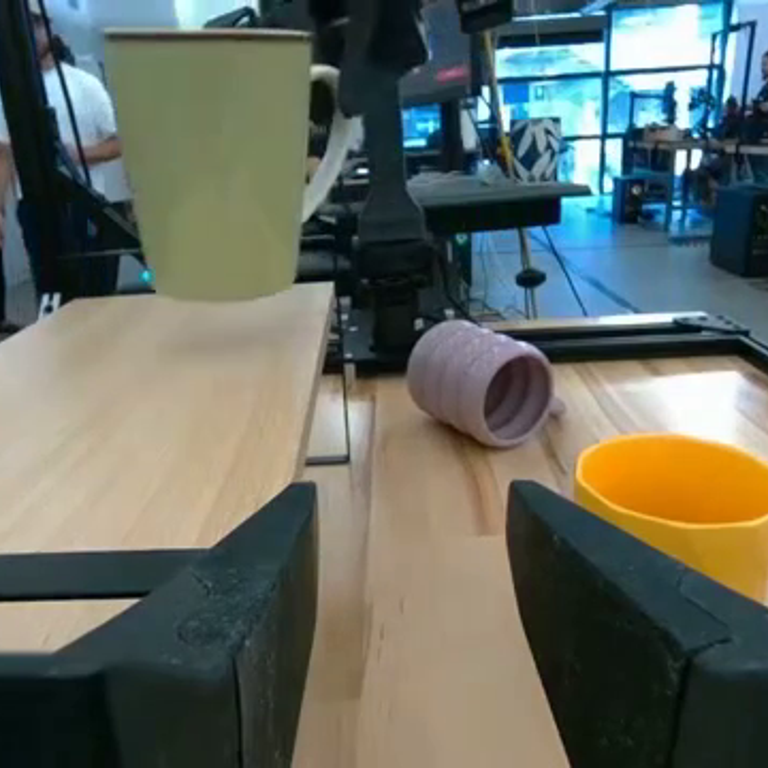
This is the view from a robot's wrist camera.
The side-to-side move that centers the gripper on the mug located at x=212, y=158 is seven centimetres to the left.
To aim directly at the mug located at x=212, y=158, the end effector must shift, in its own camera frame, up.
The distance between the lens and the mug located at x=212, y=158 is twenty-nine centimetres.
